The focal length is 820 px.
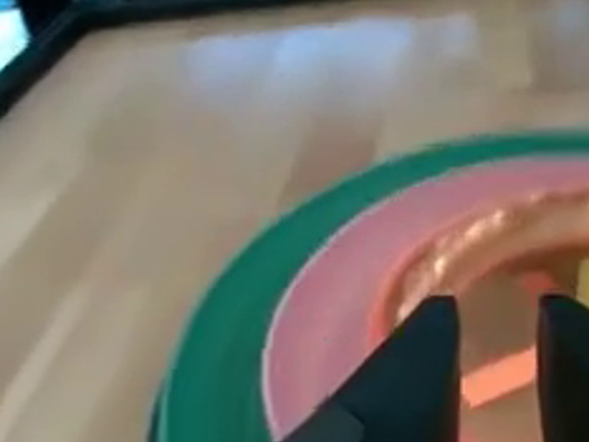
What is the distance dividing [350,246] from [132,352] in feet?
0.375

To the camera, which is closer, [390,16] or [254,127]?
[254,127]

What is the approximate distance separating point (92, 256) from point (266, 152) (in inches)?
4.64

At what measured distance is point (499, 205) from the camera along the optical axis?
1.106 ft

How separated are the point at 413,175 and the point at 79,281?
0.593ft

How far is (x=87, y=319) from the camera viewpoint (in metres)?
0.405

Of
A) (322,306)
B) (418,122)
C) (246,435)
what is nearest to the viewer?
(246,435)

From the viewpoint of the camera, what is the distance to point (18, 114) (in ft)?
2.079

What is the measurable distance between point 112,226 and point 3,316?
76 millimetres

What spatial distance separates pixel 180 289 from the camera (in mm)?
408

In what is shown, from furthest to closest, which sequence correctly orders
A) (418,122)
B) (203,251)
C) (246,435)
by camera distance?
1. (418,122)
2. (203,251)
3. (246,435)

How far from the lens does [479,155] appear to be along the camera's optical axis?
365 mm

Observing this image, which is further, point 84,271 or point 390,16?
point 390,16

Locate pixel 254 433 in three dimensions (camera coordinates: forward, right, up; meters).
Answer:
(0.267, -0.012, -0.067)

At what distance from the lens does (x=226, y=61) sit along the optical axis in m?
0.631

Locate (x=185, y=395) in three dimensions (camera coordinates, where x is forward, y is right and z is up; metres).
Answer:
(0.288, -0.035, -0.059)

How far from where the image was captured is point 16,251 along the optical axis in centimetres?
47.3

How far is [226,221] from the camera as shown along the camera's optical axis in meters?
0.448

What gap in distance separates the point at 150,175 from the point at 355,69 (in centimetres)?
16.4

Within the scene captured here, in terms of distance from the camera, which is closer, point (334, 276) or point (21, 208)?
point (334, 276)

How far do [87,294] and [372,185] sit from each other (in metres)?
0.156

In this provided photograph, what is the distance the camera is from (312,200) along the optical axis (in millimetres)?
365

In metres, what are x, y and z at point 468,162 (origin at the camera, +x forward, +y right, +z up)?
(0.362, 0.079, 0.026)
